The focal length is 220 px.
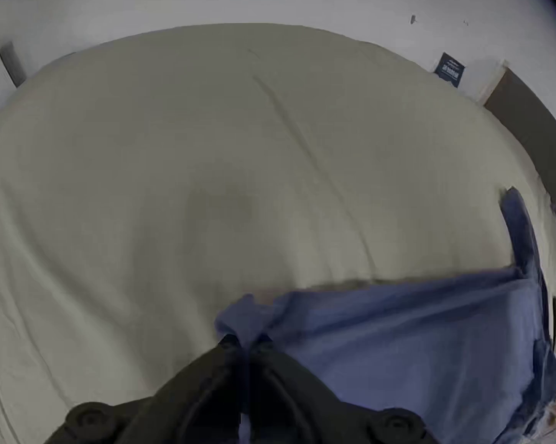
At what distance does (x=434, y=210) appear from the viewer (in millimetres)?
199

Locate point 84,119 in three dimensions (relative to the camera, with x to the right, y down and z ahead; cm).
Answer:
(-24.5, -14.7, 18.8)

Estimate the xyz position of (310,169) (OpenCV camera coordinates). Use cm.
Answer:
(2.9, -4.6, 18.7)

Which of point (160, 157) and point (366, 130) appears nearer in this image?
point (160, 157)

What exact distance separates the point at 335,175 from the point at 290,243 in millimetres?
80

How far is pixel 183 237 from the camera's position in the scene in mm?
139

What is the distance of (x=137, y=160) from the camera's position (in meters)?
0.164

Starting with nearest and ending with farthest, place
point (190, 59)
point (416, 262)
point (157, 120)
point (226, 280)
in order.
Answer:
point (226, 280) → point (416, 262) → point (157, 120) → point (190, 59)

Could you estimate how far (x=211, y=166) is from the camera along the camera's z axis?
0.561 ft

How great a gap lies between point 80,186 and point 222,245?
15.2 centimetres

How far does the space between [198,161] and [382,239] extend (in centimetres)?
16.6

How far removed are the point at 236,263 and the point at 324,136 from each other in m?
0.157

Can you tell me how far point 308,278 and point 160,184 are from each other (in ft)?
0.439

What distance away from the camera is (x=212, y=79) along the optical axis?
0.248m

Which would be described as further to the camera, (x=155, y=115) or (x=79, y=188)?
(x=155, y=115)

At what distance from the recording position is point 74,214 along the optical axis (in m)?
0.130

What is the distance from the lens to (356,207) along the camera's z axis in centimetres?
17.7

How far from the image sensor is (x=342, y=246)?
6.19 inches

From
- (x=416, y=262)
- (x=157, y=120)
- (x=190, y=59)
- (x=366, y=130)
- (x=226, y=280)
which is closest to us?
(x=226, y=280)

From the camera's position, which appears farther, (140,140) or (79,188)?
(140,140)

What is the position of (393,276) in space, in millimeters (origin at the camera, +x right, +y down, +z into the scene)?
(93, 41, 156)

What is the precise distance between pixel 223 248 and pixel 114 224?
0.090 m

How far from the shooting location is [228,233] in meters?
0.146
